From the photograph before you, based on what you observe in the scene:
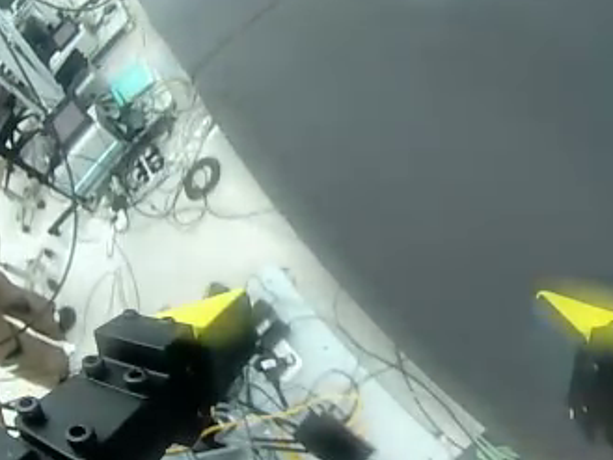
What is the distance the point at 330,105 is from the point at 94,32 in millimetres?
3491

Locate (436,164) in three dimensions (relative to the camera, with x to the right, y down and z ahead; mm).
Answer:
(140, -69, 403)

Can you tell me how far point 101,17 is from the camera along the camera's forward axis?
3.102 meters

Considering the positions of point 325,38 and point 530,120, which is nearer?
point 530,120

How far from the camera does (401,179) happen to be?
416 mm

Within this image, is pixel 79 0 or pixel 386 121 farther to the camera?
pixel 79 0

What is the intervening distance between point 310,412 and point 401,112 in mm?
861

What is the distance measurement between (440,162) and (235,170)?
50.90 inches

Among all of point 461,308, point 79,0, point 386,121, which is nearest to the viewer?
point 461,308

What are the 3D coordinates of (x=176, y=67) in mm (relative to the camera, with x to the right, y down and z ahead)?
(-831, -922, 2154)

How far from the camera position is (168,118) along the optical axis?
75.01 inches

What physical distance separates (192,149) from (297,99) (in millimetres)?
1361

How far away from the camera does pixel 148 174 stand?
1.823m

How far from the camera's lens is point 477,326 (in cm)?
33.2

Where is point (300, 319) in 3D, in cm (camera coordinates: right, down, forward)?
(-2.3, 25.7, 112.0)

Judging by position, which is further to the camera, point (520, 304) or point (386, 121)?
point (386, 121)

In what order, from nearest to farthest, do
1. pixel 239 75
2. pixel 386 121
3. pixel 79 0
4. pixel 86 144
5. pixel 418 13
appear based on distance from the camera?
pixel 386 121, pixel 418 13, pixel 239 75, pixel 86 144, pixel 79 0

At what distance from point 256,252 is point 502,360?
3.782ft

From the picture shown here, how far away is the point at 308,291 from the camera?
1231 mm

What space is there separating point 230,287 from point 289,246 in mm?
277

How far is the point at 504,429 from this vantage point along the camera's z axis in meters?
0.290

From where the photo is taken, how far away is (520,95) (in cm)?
38.2

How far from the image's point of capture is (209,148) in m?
1.725
